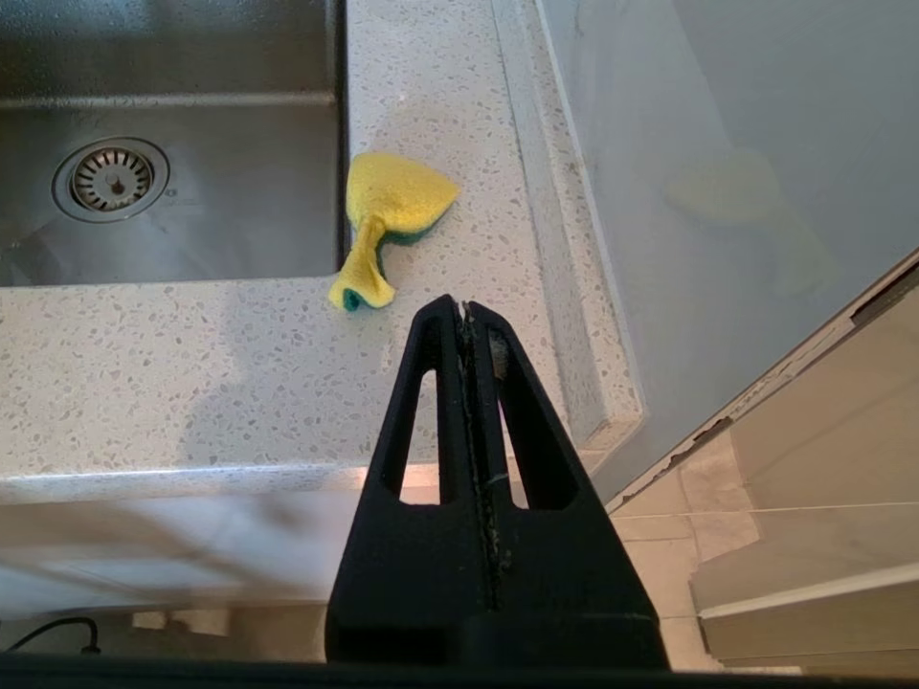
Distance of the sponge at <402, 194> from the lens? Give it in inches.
11.6 in.
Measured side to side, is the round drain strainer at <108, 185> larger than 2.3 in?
Yes.
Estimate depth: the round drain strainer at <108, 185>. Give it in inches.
24.1 in.
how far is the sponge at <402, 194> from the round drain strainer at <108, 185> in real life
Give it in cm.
44.1 cm.
